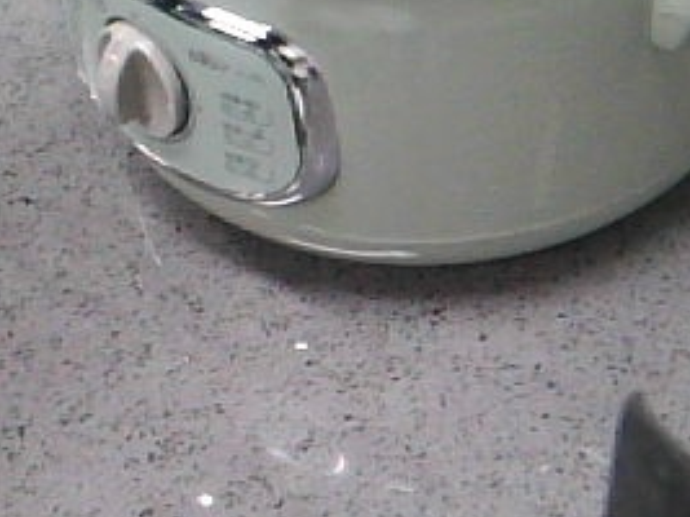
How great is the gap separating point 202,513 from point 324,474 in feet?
0.127

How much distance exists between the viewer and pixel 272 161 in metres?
0.377

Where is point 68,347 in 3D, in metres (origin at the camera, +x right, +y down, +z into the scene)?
(-0.094, 0.030, 0.428)

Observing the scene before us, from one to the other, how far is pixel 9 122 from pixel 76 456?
0.533 feet

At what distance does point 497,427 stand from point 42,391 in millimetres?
148

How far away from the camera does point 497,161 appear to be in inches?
14.86

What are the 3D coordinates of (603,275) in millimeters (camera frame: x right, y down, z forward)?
(86, 5, 437)

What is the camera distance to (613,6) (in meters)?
0.346

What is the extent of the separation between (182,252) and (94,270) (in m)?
0.032

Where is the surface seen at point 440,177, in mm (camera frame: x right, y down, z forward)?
(28, -24, 380)

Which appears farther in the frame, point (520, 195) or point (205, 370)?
point (205, 370)

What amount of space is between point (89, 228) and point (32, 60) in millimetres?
103

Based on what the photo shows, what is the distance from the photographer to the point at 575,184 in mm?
394

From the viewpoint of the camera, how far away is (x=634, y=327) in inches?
16.67

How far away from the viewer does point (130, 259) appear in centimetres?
45.2

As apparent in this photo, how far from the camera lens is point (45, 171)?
1.583 feet

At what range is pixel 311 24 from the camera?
1.127ft

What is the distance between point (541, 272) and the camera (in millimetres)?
439

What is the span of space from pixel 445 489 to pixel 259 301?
0.307 feet
